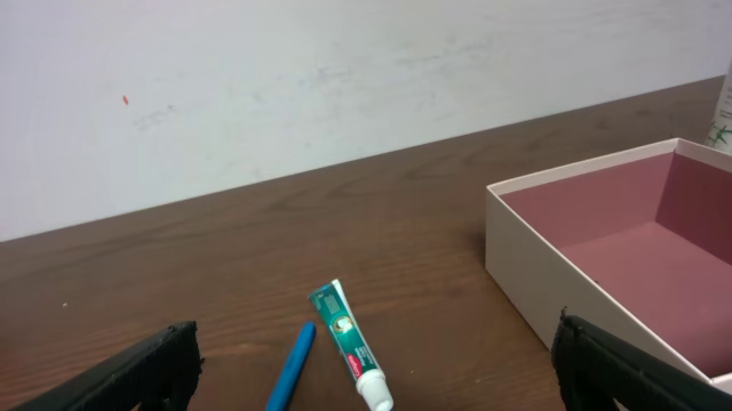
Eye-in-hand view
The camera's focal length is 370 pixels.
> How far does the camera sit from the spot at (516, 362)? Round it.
The depth of the spot at (516, 362) is 27 cm.
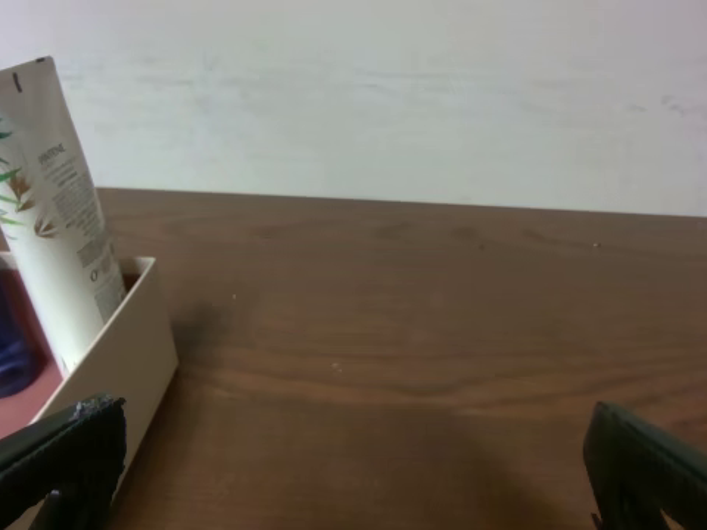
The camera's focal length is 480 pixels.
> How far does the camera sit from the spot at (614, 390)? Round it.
The depth of the spot at (614, 390) is 34 cm.
